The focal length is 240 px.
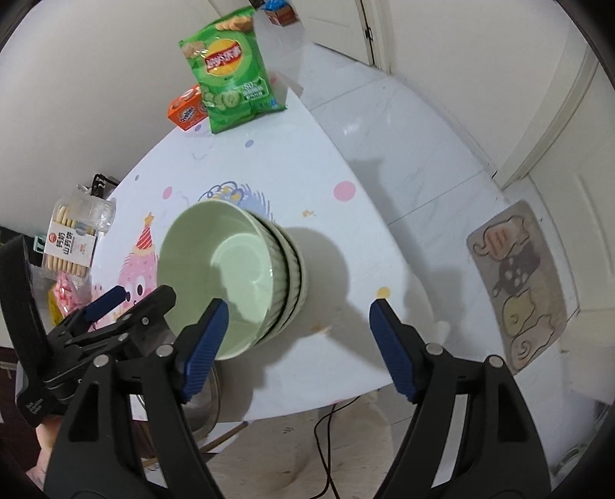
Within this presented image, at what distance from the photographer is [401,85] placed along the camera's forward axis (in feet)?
3.39

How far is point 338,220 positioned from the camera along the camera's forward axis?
24.9 cm

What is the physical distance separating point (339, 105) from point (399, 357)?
1347mm

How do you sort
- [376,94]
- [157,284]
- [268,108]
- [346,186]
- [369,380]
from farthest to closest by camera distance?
[376,94] > [268,108] > [346,186] > [369,380] > [157,284]

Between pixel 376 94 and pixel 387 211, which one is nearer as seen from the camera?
pixel 387 211

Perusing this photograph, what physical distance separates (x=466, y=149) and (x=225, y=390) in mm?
1243

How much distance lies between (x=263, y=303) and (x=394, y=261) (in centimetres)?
13.2

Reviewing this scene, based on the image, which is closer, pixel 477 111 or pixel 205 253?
pixel 205 253

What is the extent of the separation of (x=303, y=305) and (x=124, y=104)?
1.09 metres

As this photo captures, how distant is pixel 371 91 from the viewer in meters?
1.10

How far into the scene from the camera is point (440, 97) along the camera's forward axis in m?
0.83

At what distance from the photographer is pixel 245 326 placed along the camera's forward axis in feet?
0.60

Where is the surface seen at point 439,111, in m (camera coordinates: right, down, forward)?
(0.725, -0.662, 0.907)

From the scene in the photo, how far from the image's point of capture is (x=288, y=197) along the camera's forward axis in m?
0.28

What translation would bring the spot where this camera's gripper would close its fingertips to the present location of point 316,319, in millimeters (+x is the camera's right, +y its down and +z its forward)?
(18, 44, 104)

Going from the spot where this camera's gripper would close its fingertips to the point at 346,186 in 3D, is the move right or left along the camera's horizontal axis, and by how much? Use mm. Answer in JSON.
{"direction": "right", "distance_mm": 54}

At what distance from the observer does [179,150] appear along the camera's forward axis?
384 mm

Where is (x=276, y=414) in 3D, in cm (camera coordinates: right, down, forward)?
(-2.4, 20.0, 21.9)

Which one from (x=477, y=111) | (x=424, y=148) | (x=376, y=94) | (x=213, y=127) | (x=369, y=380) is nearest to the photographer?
(x=369, y=380)

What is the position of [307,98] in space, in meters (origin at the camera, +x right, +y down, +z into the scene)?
(0.059, -0.858, 1.231)

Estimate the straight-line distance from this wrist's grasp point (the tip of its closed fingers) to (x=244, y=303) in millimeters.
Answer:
82

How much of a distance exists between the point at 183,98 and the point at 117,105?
72.0 cm

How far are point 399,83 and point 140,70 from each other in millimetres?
1311

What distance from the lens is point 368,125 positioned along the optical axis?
1.05 meters

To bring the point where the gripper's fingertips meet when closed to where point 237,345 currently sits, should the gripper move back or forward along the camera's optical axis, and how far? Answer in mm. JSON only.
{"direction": "forward", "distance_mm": 28}

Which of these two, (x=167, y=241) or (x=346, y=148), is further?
(x=346, y=148)

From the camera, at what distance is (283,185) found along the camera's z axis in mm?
283
